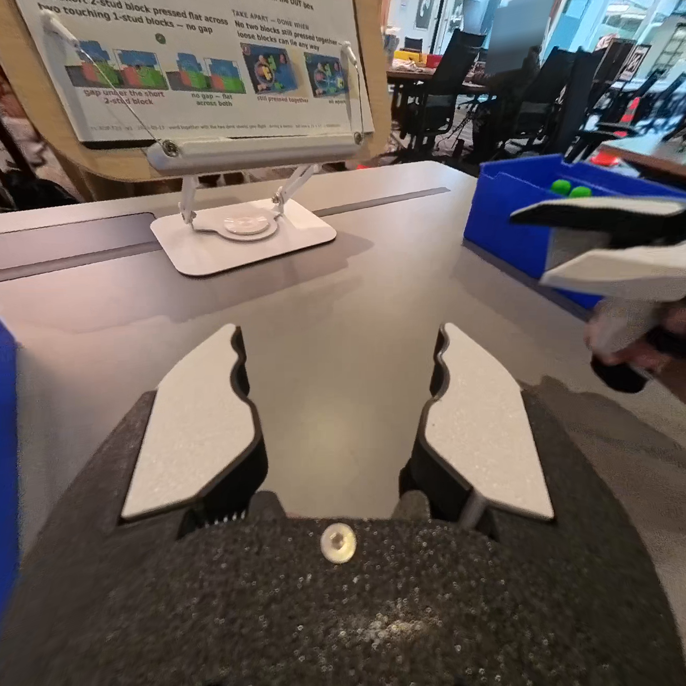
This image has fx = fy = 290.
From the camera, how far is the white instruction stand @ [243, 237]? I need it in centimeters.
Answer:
around 38.8 cm
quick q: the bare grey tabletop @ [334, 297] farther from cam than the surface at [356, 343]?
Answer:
yes
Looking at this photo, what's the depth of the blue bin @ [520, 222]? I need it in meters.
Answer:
around 0.205 m
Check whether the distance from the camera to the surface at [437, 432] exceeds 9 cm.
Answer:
no
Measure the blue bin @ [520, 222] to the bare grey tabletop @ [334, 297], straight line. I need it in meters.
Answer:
around 0.189 m
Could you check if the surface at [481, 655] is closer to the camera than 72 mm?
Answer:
yes
